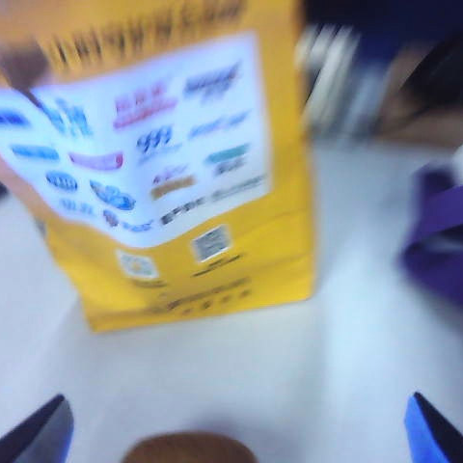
(1) For a straight-on approach to the bag near (160, 164), what lateral and vertical repositioning does the gripper need first?
Solution: left: 43 mm; up: 10 mm
(2) how far is the kiwifruit near (190, 449) away from the gripper tips
Solution: approx. 128 mm
(3) Give the along-axis distance from the fingertip plane to the bag near (160, 164).
Solution: approx. 105 mm
